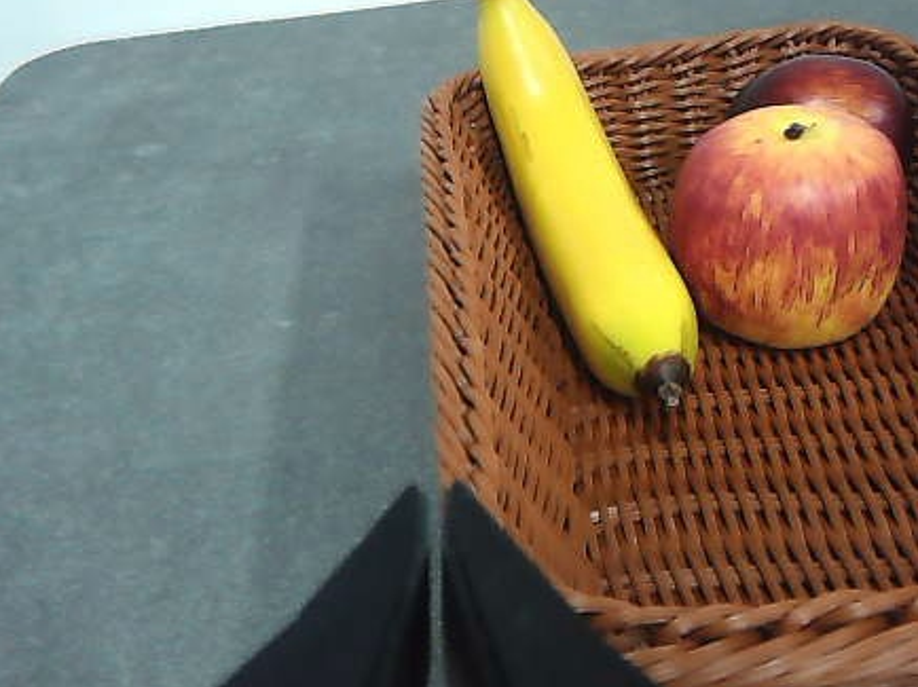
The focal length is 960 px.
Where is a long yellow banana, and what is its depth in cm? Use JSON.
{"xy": [580, 197], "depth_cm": 31.9}
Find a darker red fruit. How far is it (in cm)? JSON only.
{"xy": [828, 89], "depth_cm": 32.7}
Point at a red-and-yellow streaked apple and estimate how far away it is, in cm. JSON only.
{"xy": [785, 223], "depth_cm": 27.7}
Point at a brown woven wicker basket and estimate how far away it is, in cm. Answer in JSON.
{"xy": [760, 641], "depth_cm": 17.0}
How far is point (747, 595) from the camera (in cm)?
23.8
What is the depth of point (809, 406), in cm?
29.0
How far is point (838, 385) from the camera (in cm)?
29.7
